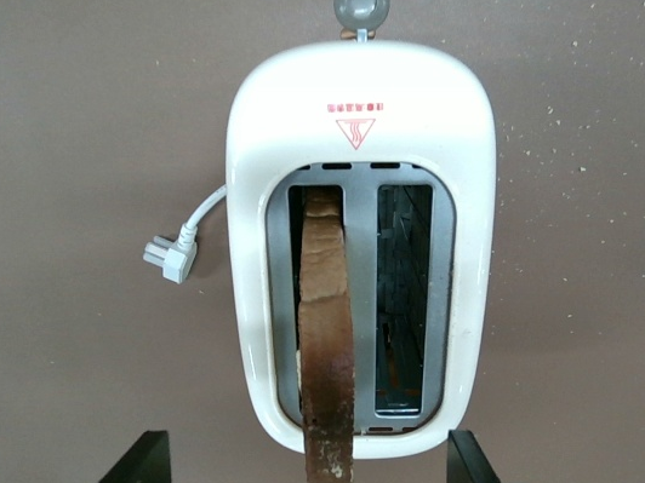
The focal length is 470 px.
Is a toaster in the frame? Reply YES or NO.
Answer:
YES
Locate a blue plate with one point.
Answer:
Blue plate not found
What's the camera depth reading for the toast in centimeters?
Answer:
16.1
